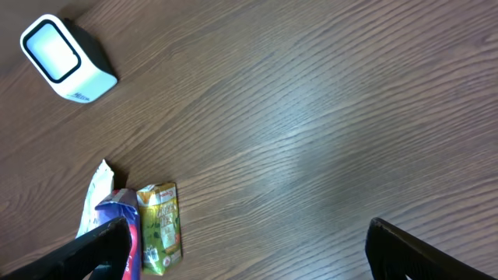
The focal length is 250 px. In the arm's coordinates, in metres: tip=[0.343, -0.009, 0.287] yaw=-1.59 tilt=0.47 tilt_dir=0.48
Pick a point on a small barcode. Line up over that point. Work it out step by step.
Small barcode: at (151, 257)
Going straight down, the gripper lands at: (293, 158)
Gap right in the image ~ -0.205 m
Gap up in the image ~ -0.151 m
Image right, in the arm's axes = (cos(yaw), sin(yaw)) = (cos(-1.59), sin(-1.59)) = (-0.019, -1.000)
Image up, in the arm's axes = (-sin(yaw), cos(yaw)) = (1.000, -0.019)
Move = gap right * image right + gap up * image up = -0.205 * (-0.019, -1.000) + (-0.151) * (1.000, -0.019) = (-0.147, 0.208) m
Goal = tip + move = (0.343, -0.009) + (-0.147, 0.208) = (0.196, 0.199) m
Length of the move = sqrt((-0.147)**2 + 0.208**2) = 0.255 m
Lined up already (within 0.02 m)? 0.255 >= 0.02, so no
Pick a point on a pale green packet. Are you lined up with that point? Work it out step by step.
Pale green packet: at (156, 197)
Going straight down, the gripper lands at: (293, 158)
Gap right in the image ~ -0.203 m
Gap up in the image ~ -0.062 m
Image right, in the arm's axes = (cos(yaw), sin(yaw)) = (cos(-1.59), sin(-1.59)) = (-0.019, -1.000)
Image up, in the arm's axes = (-sin(yaw), cos(yaw)) = (1.000, -0.019)
Move = gap right * image right + gap up * image up = -0.203 * (-0.019, -1.000) + (-0.062) * (1.000, -0.019) = (-0.058, 0.204) m
Goal = tip + move = (0.343, -0.009) + (-0.058, 0.204) = (0.285, 0.195) m
Length of the move = sqrt((-0.058)**2 + 0.204**2) = 0.212 m
Lined up (within 0.02 m)? 0.212 >= 0.02, so no
